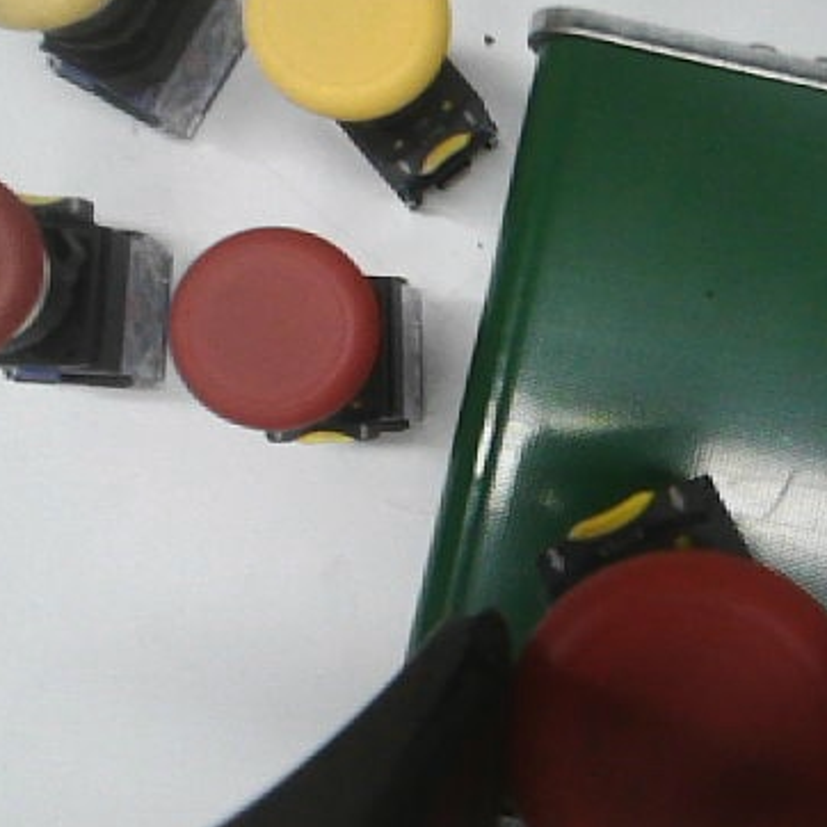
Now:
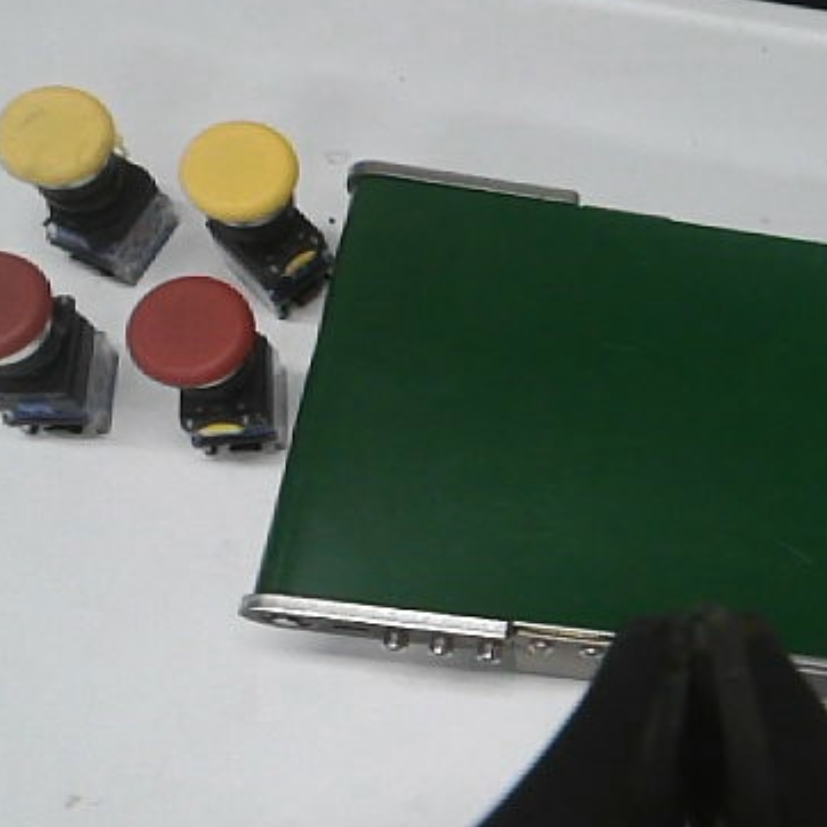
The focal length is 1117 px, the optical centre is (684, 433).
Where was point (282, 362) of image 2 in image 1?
[416, 289]
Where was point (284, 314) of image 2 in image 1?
[417, 203]
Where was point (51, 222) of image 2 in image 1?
[49, 50]
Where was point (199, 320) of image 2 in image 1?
[286, 323]
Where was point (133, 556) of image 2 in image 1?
[208, 575]
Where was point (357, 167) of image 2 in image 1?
[549, 18]
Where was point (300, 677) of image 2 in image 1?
hidden
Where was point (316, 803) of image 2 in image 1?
out of view
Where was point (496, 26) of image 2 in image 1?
out of view
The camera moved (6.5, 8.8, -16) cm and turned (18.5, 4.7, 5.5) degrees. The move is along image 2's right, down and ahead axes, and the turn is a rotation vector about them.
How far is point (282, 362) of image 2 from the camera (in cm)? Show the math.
Match in image 1: (416, 289)
Lens distortion: small
Corrected for the turn = (416, 289) rotated by (-18.5, -4.7, -5.5) degrees = (316, 686)
Shift in y = 686 - 362 = 324 px
Pixels from centre = 686 - 433 = 253 px
Depth = (focal length * move down - pixels from centre * move ahead) / shift = (1117 * 8.8 - 253 * (-16)) / 324 = (9829.6 - (-4048)) / 324 = 13877.6 / 324 = 42.8 cm
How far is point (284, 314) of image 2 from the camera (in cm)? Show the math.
Match in image 1: (417, 203)
Lens distortion: small
Corrected for the turn = (417, 203) rotated by (-18.5, -4.7, -5.5) degrees = (317, 598)
Shift in y = 598 - 314 = 284 px
Pixels from centre = 598 - 433 = 165 px
Depth = (focal length * move down - pixels from centre * move ahead) / shift = (1117 * 8.8 - 165 * (-16)) / 284 = (9829.6 - (-2640)) / 284 = 12469.6 / 284 = 43.9 cm
